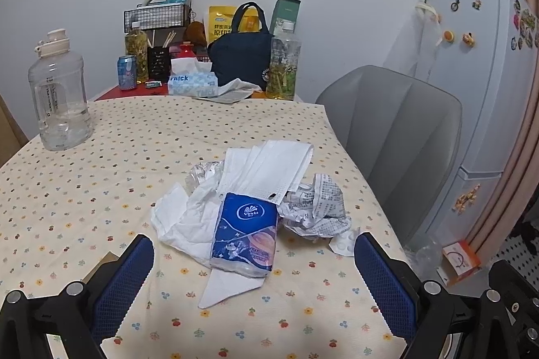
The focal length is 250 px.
Q: Is the blue tissue pack near (246, 225) more than 12cm in width? Answer yes or no.
A: no
Q: Which has the lower depth value, the blue tissue pack near (246, 225) or the tissue box near (198, 84)? Use a full sentence.
A: In the comparison between the blue tissue pack near (246, 225) and the tissue box near (198, 84), the closer to the camera is the blue tissue pack.
